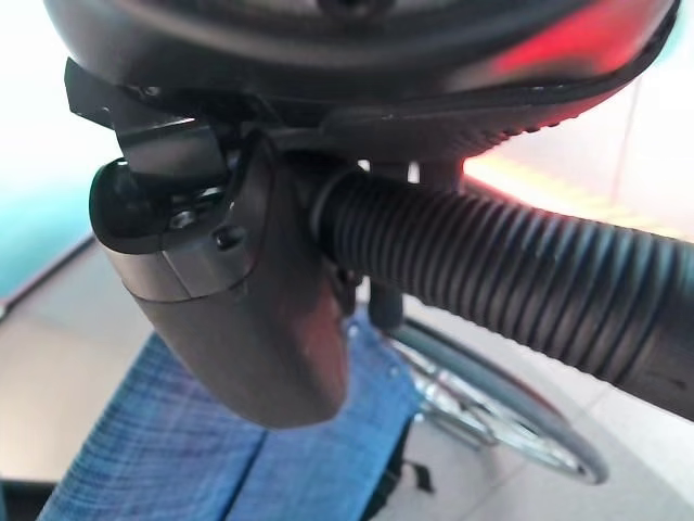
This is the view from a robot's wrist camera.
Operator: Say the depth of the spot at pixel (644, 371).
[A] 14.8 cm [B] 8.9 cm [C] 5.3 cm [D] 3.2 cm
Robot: C
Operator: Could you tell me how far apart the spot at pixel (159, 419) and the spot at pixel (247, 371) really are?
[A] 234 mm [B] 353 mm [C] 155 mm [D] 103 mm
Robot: D
